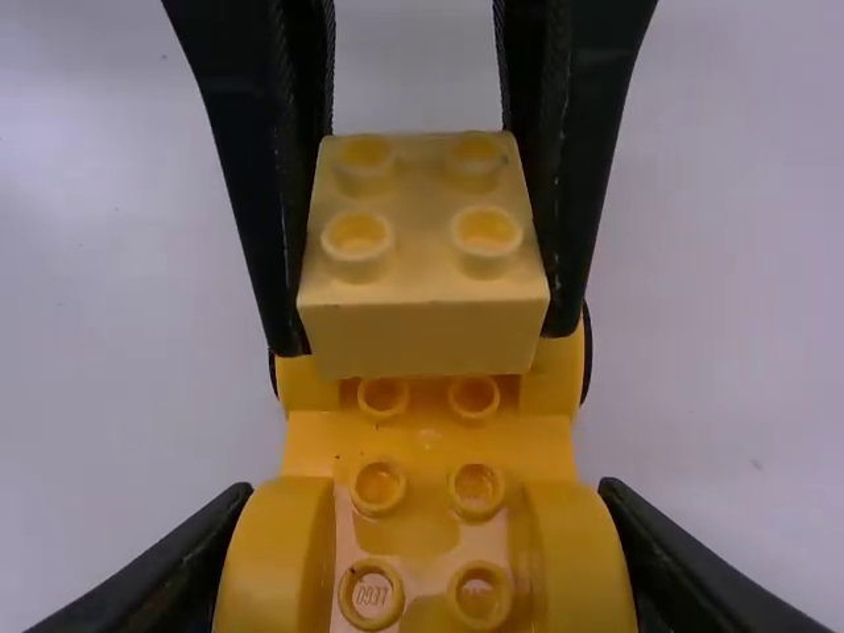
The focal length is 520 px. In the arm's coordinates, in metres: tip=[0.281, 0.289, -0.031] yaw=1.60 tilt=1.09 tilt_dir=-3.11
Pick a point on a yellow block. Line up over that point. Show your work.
Yellow block: pixel (423, 277)
Spot straight below the gripper: (427, 512)
Gap right in the picture ~ 0.000 m
Gap up in the picture ~ 0.019 m
Picture right, in the arm's axes = (cos(yaw), sin(yaw)) = (cos(1.60), sin(1.60)) = (-0.029, 1.000)
Picture up, in the arm's axes = (-sin(yaw), cos(yaw)) = (-1.000, -0.029)
Move = gap right * picture right + gap up * picture up = 0.000 * (-0.029, 1.000) + 0.019 * (-1.000, -0.029) = (-0.019, -0.001) m
Goal = tip + move = (0.281, 0.289) + (-0.019, -0.001) = (0.262, 0.288) m
Distance to move = sqrt((-0.019)**2 + (-0.001)**2) = 0.019 m
Lined up already (within 0.02 m)? 0.019 < 0.02, so yes
